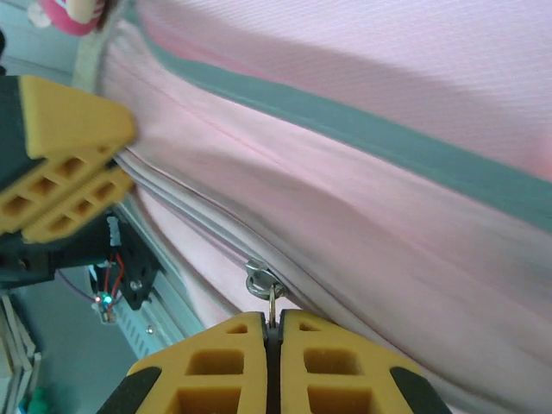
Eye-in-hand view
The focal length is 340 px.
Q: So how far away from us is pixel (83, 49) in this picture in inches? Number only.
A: 19.4
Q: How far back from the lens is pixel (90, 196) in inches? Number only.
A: 5.8
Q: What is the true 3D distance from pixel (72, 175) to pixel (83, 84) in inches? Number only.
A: 17.4
